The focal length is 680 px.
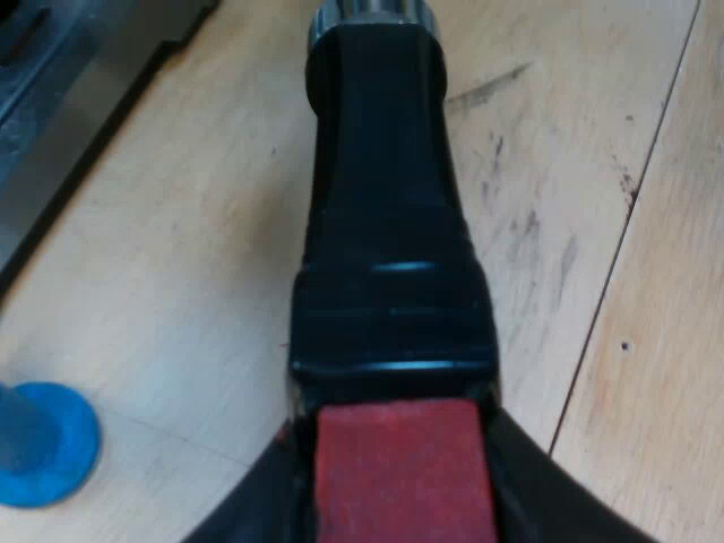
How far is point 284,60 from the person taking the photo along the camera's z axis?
371 millimetres

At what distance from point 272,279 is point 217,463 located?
3.37 inches

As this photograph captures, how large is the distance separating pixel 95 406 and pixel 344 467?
242mm

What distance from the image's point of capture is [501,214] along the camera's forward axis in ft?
1.118

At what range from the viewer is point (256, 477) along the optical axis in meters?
0.088

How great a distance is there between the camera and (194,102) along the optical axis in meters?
0.357

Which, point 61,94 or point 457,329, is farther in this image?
point 61,94

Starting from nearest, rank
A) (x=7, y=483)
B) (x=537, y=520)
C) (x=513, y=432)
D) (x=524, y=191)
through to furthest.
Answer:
(x=537, y=520), (x=513, y=432), (x=7, y=483), (x=524, y=191)

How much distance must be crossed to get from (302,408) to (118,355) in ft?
0.774

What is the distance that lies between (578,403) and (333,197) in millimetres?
237

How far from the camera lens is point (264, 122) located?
35.4 centimetres

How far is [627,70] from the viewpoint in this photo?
38.3cm

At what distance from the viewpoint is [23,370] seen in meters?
0.296

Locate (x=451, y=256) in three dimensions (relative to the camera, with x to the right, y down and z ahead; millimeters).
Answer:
(11, -4, 90)

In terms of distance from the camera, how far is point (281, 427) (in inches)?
3.97

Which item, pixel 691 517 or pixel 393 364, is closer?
pixel 393 364

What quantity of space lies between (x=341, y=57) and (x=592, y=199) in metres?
0.260

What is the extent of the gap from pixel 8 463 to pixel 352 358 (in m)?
0.214

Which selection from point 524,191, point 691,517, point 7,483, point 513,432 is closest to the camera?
point 513,432

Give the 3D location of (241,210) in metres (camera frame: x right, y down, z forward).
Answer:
(-0.063, -0.038, 0.333)

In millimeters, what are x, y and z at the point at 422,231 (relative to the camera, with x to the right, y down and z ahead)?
(7, -8, 92)

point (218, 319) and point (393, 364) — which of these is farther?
point (218, 319)

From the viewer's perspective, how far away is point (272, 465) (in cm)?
9.1
